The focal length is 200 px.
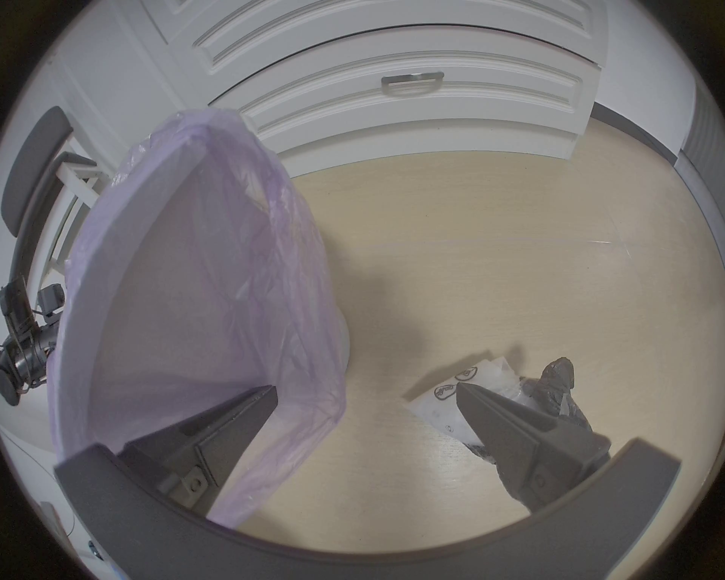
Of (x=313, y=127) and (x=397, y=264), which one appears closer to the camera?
(x=397, y=264)

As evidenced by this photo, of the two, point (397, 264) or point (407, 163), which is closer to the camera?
point (397, 264)

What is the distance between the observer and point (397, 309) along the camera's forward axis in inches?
9.94

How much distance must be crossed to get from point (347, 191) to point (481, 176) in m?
0.271

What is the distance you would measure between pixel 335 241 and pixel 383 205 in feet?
0.358

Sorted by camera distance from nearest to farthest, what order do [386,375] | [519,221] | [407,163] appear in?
[386,375]
[519,221]
[407,163]

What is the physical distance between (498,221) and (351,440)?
14.78 inches

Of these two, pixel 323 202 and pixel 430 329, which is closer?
pixel 430 329

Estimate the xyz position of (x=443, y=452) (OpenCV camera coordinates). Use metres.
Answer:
(0.090, 0.179, 0.168)

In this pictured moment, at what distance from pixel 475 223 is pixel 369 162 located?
28.1 centimetres

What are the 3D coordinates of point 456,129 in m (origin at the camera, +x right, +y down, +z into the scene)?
(0.195, -0.331, 0.307)

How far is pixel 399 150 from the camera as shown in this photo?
1.236 ft

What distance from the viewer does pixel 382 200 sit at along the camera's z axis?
0.341 m

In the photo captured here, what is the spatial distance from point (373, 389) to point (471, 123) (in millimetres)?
504

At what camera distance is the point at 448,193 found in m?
0.312

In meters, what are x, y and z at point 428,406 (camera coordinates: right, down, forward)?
(0.064, 0.111, 0.167)

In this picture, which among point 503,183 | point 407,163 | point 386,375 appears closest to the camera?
point 386,375

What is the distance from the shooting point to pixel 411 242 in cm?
28.8

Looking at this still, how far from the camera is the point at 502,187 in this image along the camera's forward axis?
0.290m

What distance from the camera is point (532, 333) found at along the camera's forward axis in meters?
0.193

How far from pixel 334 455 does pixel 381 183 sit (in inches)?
17.94

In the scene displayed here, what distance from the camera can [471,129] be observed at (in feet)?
0.979

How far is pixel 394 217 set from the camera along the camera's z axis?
31.7cm
